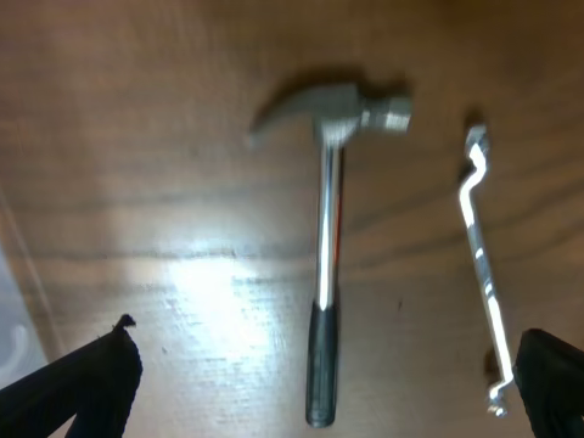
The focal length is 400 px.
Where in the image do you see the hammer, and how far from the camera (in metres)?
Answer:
(326,243), 0.191 meters
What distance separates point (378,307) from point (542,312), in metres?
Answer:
0.091 meters.
